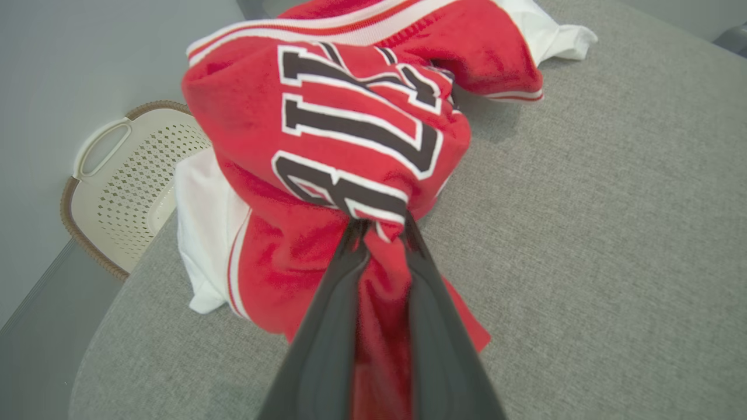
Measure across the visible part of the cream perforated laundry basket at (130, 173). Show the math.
Physical span ≈ 27.1 cm
Opposite edges: (81, 246), (179, 102)
Span in pixels = √((179 - 81)² + (246 - 102)²) = 174 px
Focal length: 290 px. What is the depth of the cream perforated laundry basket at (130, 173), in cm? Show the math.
Depth = focal length × physical span / span in pixels = 290 × 27.1 / 174 = 45.2 cm
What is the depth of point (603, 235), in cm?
15.2
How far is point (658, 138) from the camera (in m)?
0.171
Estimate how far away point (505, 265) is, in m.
0.150
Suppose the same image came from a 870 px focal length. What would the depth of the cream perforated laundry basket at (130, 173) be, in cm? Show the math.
Depth = focal length × physical span / span in pixels = 870 × 27.1 / 174 = 135.5 cm
